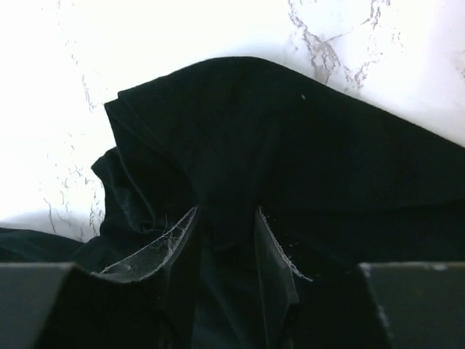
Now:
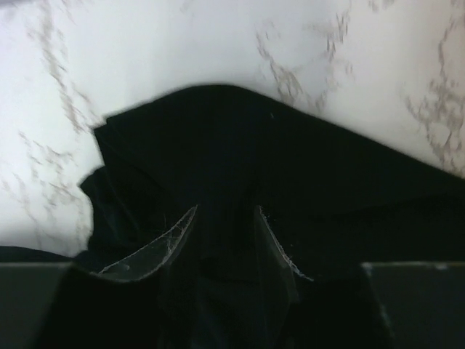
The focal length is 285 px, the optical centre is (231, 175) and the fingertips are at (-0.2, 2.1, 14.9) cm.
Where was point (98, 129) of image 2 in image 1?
[108, 103]
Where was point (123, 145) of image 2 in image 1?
[139, 124]
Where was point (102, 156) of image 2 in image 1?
[113, 135]
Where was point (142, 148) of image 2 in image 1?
[158, 128]
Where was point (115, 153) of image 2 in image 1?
[127, 131]
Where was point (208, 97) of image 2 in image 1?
[232, 71]
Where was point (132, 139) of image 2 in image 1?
[148, 117]
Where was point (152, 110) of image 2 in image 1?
[169, 85]
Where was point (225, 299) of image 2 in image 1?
[244, 289]
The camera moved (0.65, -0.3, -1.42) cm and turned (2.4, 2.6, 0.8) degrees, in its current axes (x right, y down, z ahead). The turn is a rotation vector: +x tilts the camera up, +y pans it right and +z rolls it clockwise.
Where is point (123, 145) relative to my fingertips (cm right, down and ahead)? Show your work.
In image 1: (139, 124)
Lens distortion: small
Without the rotation = (139, 124) rotated by (-2.4, -2.6, -0.8) degrees = (125, 137)
Shift in y = 137 - 145 = -8 px, too small to triangulate
Depth ≈ 18.1 cm
Right of the camera = (x - centre x) · depth / focal length = (123 - 231) · 18.1 / 285 = -6.9 cm
Down from the camera = (y - centre y) · depth / focal length = (145 - 175) · 18.1 / 285 = -1.9 cm
Offset = (right, down, depth) - fingertips = (-6.9, -1.9, 18.1) - (-0.2, 2.1, 14.9) = (-6.7, -4.0, 3.2) cm
If I closed now, would that point be between the fingertips? no
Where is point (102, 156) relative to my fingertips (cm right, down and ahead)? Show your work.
In image 1: (113, 135)
Lens distortion: small
Without the rotation = (113, 135) rotated by (-2.4, -2.6, -0.8) degrees = (98, 148)
Shift in y = 148 - 156 = -8 px, too small to triangulate
Depth ≈ 18.5 cm
Right of the camera = (x - centre x) · depth / focal length = (102 - 231) · 18.5 / 285 = -8.4 cm
Down from the camera = (y - centre y) · depth / focal length = (156 - 175) · 18.5 / 285 = -1.2 cm
Offset = (right, down, depth) - fingertips = (-8.4, -1.2, 18.5) - (-0.2, 2.1, 14.9) = (-8.2, -3.3, 3.6) cm
If I closed now, would that point be between the fingertips? no
